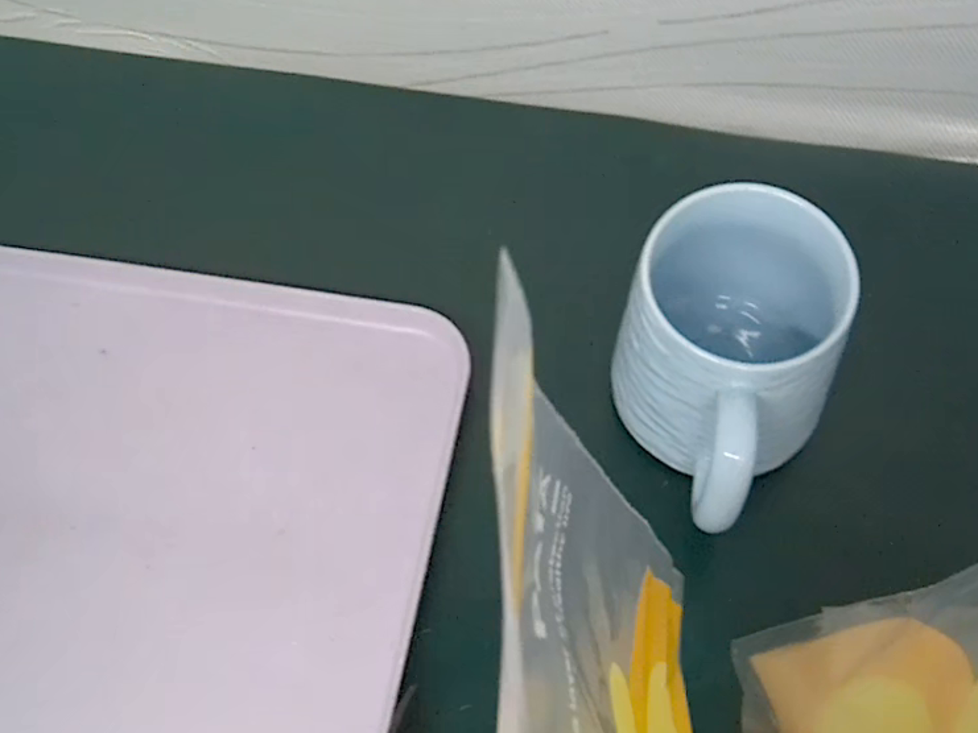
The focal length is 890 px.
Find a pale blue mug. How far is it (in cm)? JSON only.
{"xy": [738, 319], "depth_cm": 42.1}
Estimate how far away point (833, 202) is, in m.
0.510
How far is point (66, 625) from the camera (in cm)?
41.1
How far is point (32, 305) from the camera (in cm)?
49.4
